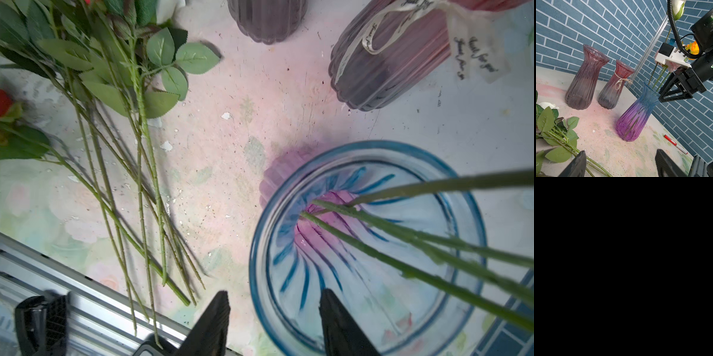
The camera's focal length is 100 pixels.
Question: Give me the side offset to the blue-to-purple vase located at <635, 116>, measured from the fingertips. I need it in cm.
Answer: right: 6.1 centimeters

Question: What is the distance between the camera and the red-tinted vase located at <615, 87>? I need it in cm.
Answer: 46.1 centimeters

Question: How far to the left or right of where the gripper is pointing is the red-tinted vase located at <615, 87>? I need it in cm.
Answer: left: 1.7 centimeters

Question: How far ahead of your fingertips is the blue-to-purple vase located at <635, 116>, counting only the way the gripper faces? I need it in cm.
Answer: 24.0 centimeters

